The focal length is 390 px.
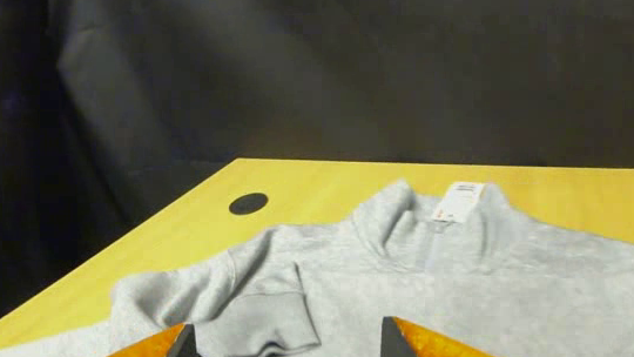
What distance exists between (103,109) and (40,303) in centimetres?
49.8

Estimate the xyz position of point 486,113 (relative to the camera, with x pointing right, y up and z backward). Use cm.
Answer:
(22.6, 9.5, -45.7)

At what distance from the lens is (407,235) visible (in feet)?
1.184

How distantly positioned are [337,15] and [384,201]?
0.935 feet

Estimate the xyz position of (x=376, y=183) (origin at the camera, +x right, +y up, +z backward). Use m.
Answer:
(0.081, -0.009, -0.513)

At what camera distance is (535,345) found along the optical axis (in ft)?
0.626

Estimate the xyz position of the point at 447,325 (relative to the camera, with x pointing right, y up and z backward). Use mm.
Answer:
(95, -119, -238)

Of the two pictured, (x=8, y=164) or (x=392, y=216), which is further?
(x=8, y=164)

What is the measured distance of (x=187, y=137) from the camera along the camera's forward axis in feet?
2.450

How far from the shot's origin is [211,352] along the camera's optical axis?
0.800 ft

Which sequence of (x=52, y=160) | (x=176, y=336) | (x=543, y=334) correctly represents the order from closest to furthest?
(x=176, y=336)
(x=543, y=334)
(x=52, y=160)

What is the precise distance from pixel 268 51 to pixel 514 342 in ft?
1.734

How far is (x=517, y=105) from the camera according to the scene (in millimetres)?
429

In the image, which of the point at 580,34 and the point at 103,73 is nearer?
the point at 580,34

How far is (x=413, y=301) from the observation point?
27.6cm

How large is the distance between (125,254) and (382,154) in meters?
0.410

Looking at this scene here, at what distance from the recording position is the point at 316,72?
0.535 meters

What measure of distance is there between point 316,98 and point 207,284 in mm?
352

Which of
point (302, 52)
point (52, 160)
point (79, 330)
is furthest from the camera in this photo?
point (52, 160)

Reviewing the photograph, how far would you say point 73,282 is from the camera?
0.416 metres

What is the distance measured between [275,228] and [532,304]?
0.927 feet

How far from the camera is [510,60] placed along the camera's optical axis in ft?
1.314
